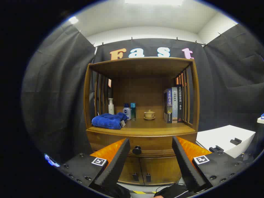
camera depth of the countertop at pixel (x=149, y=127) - 464 millimeters
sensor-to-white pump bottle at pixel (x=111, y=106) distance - 690 millimeters
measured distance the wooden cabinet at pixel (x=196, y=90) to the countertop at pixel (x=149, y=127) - 326 millimeters
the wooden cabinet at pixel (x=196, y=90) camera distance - 325 millimeters
